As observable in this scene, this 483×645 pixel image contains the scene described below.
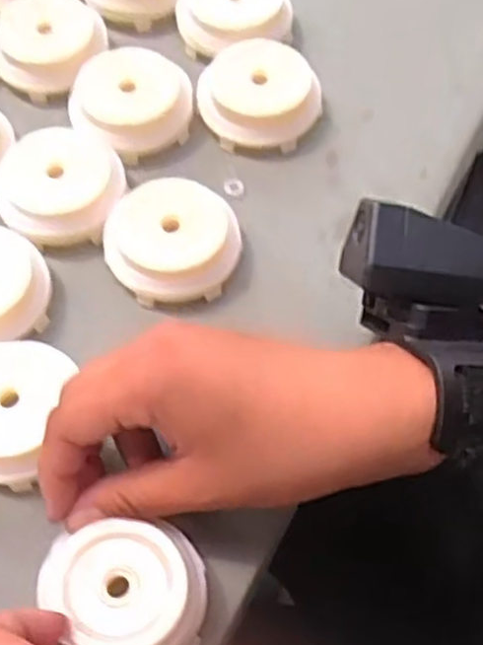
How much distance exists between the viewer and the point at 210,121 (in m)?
0.390

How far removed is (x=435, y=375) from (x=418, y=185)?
0.142 m

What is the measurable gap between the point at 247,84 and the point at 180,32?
0.062m

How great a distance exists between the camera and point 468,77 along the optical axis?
1.393 feet

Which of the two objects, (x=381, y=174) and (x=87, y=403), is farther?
(x=381, y=174)

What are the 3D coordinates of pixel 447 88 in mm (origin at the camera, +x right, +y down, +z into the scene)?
(104, -116, 421)

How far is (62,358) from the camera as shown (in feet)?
1.017

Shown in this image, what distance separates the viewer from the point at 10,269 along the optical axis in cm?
33.0

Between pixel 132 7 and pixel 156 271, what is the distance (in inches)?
6.68

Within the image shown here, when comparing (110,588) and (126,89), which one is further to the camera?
(126,89)

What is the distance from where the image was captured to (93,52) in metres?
0.405

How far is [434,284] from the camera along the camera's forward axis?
0.904 ft

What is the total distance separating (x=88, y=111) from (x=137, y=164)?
1.26 inches

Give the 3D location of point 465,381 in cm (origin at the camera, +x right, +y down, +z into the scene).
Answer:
(7.6, 2.1, 26.5)

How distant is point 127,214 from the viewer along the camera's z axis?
0.344m

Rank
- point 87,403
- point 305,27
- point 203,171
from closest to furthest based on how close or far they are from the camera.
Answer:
point 87,403 < point 203,171 < point 305,27

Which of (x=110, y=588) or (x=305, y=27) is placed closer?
(x=110, y=588)

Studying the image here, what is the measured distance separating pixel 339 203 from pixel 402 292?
4.32 inches

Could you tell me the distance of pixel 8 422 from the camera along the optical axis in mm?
290

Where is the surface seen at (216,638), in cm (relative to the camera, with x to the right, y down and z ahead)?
(-0.9, 11.3, 26.4)

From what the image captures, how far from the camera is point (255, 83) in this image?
38.6 cm

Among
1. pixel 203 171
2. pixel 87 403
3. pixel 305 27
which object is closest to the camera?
pixel 87 403

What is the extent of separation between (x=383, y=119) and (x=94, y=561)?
0.859 ft
